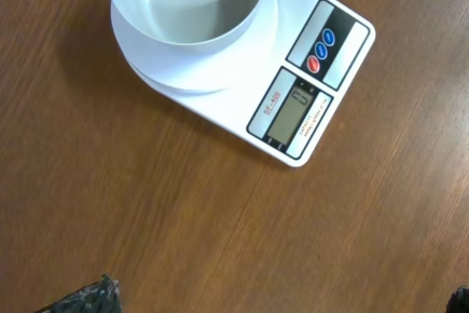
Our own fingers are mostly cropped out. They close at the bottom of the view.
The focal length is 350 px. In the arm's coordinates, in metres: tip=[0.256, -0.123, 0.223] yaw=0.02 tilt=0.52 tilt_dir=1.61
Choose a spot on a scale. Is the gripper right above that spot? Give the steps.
Scale: pixel (264, 87)
Going straight down, the gripper lands at: (289, 232)
Gap right in the image ≈ -0.023 m
Gap up in the image ≈ 0.129 m
Image right, in the arm's axes = (cos(yaw), sin(yaw)) = (cos(0.02), sin(0.02)) = (1.000, 0.020)
Image up, in the arm's axes = (-sin(yaw), cos(yaw)) = (-0.020, 1.000)
Move = gap right × image right + gap up × image up = -0.023 × (1.000, 0.020) + 0.129 × (-0.020, 1.000) = (-0.026, 0.129) m
Goal = tip + move = (0.256, -0.123) + (-0.026, 0.129) = (0.230, 0.006) m
Length of the move = √((-0.026)² + 0.129²) = 0.132 m
Lined up (within 0.02 m)? 0.132 ≥ 0.02, so no
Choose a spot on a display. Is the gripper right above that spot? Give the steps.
Display: pixel (299, 100)
Going straight down, the gripper lands at: (289, 232)
Gap right in the image ≈ 0.007 m
Gap up in the image ≈ 0.120 m
Image right, in the arm's axes = (cos(yaw), sin(yaw)) = (cos(0.02), sin(0.02)) = (1.000, 0.020)
Image up, in the arm's axes = (-sin(yaw), cos(yaw)) = (-0.020, 1.000)
Move = gap right × image right + gap up × image up = 0.007 × (1.000, 0.020) + 0.120 × (-0.020, 1.000) = (0.005, 0.120) m
Goal = tip + move = (0.256, -0.123) + (0.005, 0.120) = (0.261, -0.003) m
Length of the move = √(0.005² + 0.120²) = 0.120 m
Lined up (within 0.02 m)? 0.120 ≥ 0.02, so no
